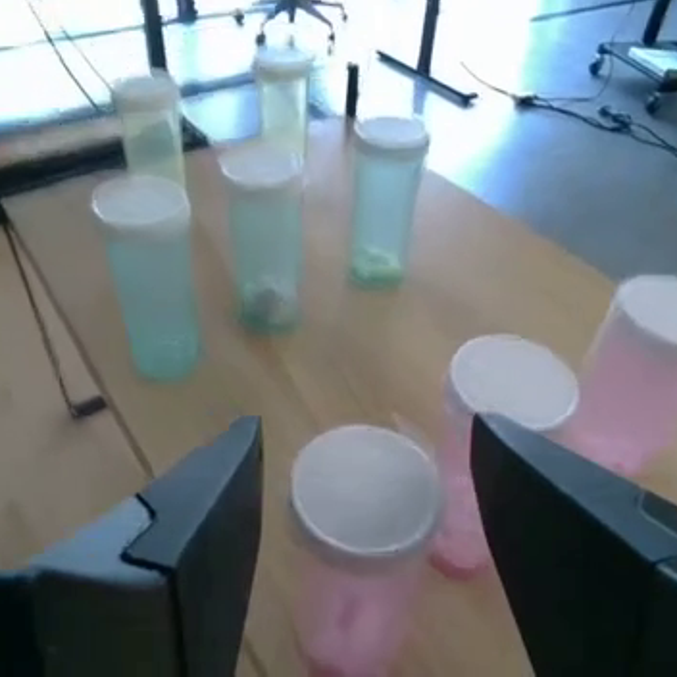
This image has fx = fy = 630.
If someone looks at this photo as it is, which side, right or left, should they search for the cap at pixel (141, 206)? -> left
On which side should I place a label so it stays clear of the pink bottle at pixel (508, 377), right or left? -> left
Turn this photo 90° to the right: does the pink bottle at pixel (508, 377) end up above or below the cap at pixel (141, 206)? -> below
